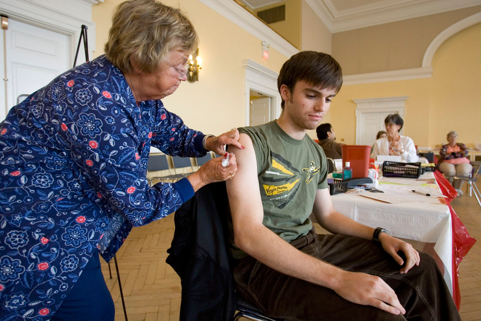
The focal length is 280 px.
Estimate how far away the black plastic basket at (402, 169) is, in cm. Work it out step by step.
Opposite edges: (382, 168), (421, 170)
Real size ≈ 34.9 cm
Size in the image = √((421 - 382)² + (170 - 168)²) = 39 px
Distance from the camera = focal length · real size / size in the image = 280 · 34.9 / 39 = 250.6 cm
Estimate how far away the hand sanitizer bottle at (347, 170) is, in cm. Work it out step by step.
Opposite edges: (347, 161), (347, 179)
Real size ≈ 12.6 cm
Size in the image = 179 - 161 = 18 px
Distance from the camera = focal length · real size / size in the image = 280 · 12.6 / 18 = 196.0 cm
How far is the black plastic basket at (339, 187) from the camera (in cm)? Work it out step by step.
Opposite edges: (327, 183), (347, 183)
Real size ≈ 12.3 cm
Size in the image = 347 - 327 = 20 px
Distance from the camera = focal length · real size / size in the image = 280 · 12.3 / 20 = 172.2 cm
